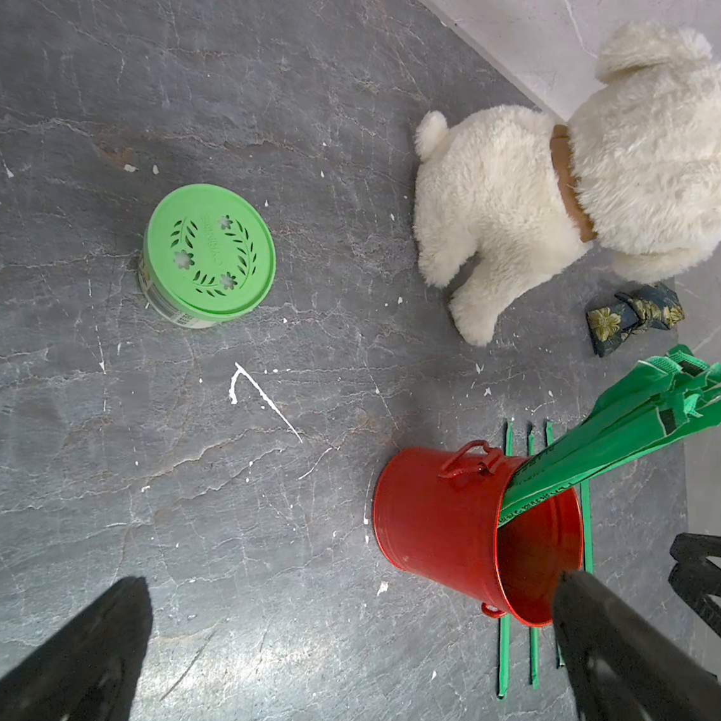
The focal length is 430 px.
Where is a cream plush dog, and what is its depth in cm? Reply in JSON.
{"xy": [644, 175], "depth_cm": 27.0}
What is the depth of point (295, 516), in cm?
28.9
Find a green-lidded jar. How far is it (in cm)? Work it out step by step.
Pixel: (209, 249)
Endpoints: (144, 245), (274, 271)
Size in the image = √((274 - 144)² + (271 - 245)²) = 133 px
True size ≈ 6.7 cm
Depth = focal length · true size / size in the image = 430 · 6.7 / 133 = 21.7 cm
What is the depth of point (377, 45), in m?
0.377
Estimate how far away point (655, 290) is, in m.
0.607
